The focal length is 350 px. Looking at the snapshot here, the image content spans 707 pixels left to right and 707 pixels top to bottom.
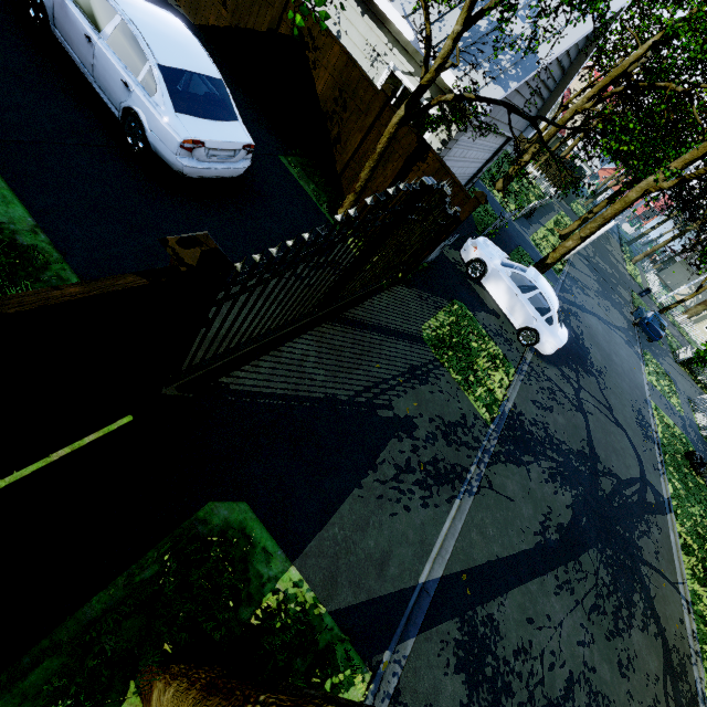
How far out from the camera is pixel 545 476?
8.36 m

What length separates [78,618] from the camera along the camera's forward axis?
295 cm

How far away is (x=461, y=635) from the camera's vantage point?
500cm

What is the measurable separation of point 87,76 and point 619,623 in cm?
1389

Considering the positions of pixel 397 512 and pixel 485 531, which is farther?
pixel 485 531

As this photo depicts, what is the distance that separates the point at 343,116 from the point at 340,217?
20.4 feet

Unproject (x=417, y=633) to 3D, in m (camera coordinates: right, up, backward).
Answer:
(0.84, -3.70, -4.68)

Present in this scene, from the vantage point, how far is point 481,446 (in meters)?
7.57

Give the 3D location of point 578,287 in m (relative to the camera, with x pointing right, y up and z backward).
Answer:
(13.37, 3.91, -21.03)

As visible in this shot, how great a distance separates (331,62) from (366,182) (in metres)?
2.83

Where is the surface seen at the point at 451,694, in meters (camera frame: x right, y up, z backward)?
(1.24, -4.34, -4.50)

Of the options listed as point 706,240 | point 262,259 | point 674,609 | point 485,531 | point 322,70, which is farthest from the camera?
point 706,240

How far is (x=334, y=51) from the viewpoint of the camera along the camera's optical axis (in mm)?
7801

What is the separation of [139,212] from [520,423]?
9.20 m

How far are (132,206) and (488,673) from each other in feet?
27.7

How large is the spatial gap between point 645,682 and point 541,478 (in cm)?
382

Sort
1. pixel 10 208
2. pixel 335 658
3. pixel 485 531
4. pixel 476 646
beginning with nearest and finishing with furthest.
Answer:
1. pixel 335 658
2. pixel 10 208
3. pixel 476 646
4. pixel 485 531

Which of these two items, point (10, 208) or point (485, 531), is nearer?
point (10, 208)

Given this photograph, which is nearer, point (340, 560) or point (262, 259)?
point (262, 259)

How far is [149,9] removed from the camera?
18.2 ft

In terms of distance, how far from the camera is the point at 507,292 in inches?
441

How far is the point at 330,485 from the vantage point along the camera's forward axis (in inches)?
194

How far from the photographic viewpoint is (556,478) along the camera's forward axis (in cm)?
859
